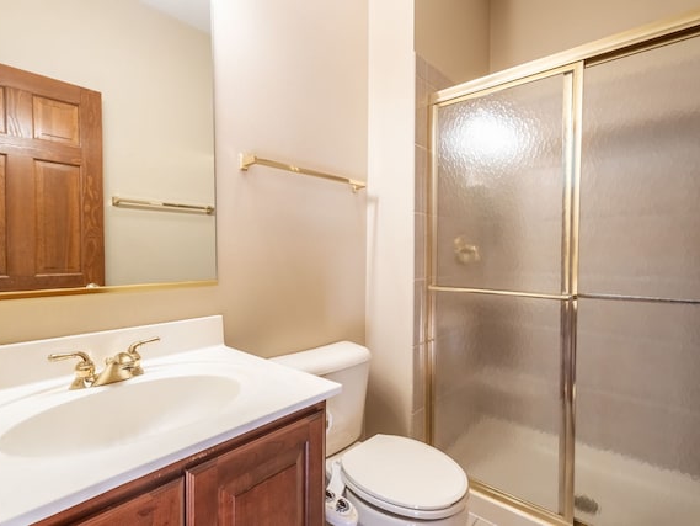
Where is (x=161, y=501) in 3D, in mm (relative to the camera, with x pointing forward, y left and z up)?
(551, 289, -367)

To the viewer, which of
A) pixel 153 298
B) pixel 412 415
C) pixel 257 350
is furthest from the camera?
pixel 412 415

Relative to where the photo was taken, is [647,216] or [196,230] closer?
[196,230]

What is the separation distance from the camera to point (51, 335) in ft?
2.83

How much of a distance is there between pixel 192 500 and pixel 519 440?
1.49 metres

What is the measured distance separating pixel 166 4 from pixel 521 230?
1.48 metres

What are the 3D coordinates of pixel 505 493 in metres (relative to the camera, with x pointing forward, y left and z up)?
(1.50, -0.66, -0.98)

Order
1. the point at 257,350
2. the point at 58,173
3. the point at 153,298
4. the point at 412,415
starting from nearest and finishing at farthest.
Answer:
the point at 58,173 < the point at 153,298 < the point at 257,350 < the point at 412,415

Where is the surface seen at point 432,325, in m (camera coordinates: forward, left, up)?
(1.64, -0.38, -0.29)

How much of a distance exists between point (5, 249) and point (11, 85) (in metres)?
0.37

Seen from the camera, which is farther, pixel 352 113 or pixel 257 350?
pixel 352 113

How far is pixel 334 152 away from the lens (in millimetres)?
1516

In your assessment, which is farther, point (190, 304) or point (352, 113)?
point (352, 113)

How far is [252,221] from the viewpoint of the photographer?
1243mm

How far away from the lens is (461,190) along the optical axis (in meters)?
1.61

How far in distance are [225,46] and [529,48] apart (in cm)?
174

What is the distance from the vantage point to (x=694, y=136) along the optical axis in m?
1.26

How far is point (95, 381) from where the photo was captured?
0.84 metres

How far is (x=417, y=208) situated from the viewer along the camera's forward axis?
1.56 m

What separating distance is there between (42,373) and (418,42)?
5.69ft

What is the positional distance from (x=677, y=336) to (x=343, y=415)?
4.64ft

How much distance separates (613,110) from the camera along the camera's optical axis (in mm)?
1337

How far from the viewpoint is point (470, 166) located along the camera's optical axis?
1.59 meters
